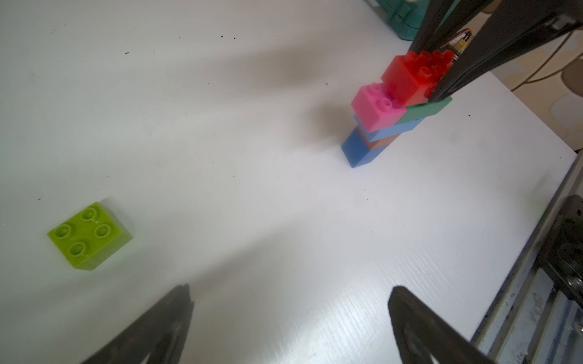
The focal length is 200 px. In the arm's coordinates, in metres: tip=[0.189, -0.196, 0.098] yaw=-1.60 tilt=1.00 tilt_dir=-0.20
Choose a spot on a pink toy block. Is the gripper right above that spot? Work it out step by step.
Pink toy block: pixel (375, 126)
Where the gripper would land: (262, 298)
Offset right in the image ≈ 0.077 m
Offset up in the image ≈ 0.122 m
Image right, in the arm's axes = (cos(yaw), sin(yaw)) = (cos(-1.60), sin(-1.60)) = (-0.029, -1.000)
Image up, in the arm's axes = (-sin(yaw), cos(yaw)) = (1.000, -0.029)
Move = offset right × image right + offset up × image up = 0.077 × (-0.029, -1.000) + 0.122 × (1.000, -0.029) = (0.120, -0.081) m
New position = tip + move = (0.189, -0.196) + (0.120, -0.081) = (0.309, -0.277) m
Length of the move = √(0.120² + (-0.081)²) = 0.145 m
Lined up (within 0.02 m)? 0.145 ≥ 0.02, so no
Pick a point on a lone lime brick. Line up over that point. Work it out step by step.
Lone lime brick: pixel (90, 236)
Where the gripper would land: (262, 298)
Offset right in the image ≈ -0.127 m
Offset up in the image ≈ 0.034 m
Image right, in the arm's axes = (cos(yaw), sin(yaw)) = (cos(-1.60), sin(-1.60)) = (-0.029, -1.000)
Image up, in the arm's axes = (-sin(yaw), cos(yaw)) = (1.000, -0.029)
Move = offset right × image right + offset up × image up = -0.127 × (-0.029, -1.000) + 0.034 × (1.000, -0.029) = (0.038, 0.126) m
New position = tip + move = (0.189, -0.196) + (0.038, 0.126) = (0.227, -0.070) m
Length of the move = √(0.038² + 0.126²) = 0.132 m
Lined up to begin with (within 0.02 m)? 0.132 ≥ 0.02, so no
